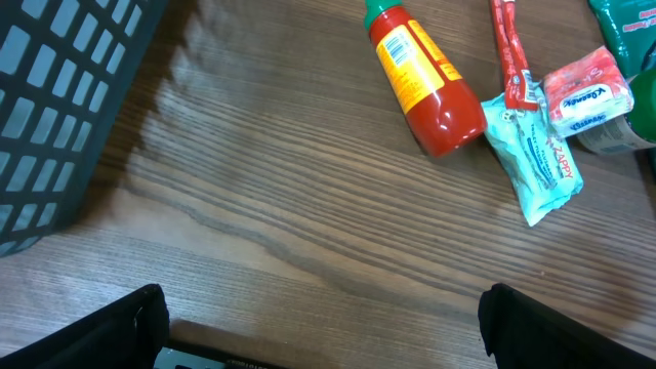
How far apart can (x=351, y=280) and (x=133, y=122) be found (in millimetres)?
269

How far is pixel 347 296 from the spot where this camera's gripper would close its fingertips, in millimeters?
245

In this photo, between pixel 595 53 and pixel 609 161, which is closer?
pixel 595 53

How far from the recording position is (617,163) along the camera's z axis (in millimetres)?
344

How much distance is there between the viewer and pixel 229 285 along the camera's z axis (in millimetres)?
325

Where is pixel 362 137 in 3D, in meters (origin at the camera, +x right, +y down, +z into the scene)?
(0.035, -0.048, 0.338)

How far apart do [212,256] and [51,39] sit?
21.0 centimetres

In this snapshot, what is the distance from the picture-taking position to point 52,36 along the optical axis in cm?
20.9

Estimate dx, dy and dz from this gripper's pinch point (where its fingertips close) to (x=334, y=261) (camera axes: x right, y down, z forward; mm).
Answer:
(7, 42, 234)

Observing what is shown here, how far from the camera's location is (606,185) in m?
0.342

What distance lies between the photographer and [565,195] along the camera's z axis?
31.2 cm

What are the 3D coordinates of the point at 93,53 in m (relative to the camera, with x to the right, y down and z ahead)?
(-0.179, -0.101, 0.252)

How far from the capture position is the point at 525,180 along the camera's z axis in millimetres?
306

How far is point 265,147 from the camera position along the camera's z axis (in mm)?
335

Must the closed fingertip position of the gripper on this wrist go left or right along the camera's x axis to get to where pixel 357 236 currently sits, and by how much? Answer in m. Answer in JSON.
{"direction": "right", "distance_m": 0.030}

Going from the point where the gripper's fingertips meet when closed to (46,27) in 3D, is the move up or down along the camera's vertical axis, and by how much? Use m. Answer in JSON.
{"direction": "up", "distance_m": 0.131}

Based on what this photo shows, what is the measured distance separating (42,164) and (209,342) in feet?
0.685

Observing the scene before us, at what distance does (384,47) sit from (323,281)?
0.232 metres

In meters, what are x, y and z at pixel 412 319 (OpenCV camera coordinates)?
(0.083, 0.132, 0.327)

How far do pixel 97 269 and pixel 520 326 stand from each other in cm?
36.7

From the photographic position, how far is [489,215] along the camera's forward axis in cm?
33.6

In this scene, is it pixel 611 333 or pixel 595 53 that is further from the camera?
pixel 611 333

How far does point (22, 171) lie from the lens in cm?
22.6

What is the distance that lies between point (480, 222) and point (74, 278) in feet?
1.330
